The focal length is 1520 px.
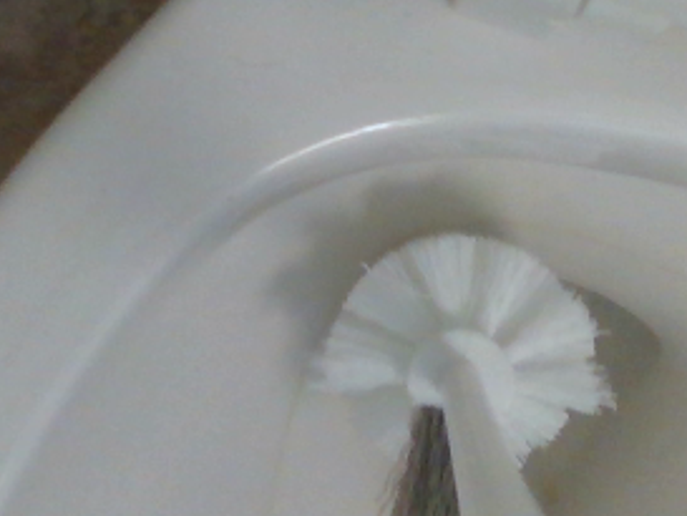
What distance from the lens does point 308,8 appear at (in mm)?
324

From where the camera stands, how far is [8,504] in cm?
32.2

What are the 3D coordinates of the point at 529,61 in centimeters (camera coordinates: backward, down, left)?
(-32.6, -4.2, -4.0)

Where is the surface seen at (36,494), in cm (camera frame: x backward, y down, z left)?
(-33.7, 5.2, 6.8)

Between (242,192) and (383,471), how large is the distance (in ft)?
0.63

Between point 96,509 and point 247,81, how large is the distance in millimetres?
130

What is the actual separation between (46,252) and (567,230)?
0.638 feet

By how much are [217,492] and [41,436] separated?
0.14 m

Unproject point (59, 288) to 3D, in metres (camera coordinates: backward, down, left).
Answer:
(-0.321, 0.006, 0.060)

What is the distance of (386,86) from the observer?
0.33 metres

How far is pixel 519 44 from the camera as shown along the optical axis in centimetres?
32.5

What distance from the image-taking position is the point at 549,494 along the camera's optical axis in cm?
56.9

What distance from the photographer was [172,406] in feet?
1.36

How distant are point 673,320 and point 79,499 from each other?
9.10 inches

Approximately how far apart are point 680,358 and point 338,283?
15.9 centimetres

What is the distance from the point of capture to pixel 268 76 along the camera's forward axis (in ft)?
1.06

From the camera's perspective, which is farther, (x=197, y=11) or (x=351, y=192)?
(x=351, y=192)

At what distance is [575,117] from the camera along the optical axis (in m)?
0.33

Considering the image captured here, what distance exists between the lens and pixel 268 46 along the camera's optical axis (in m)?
0.32
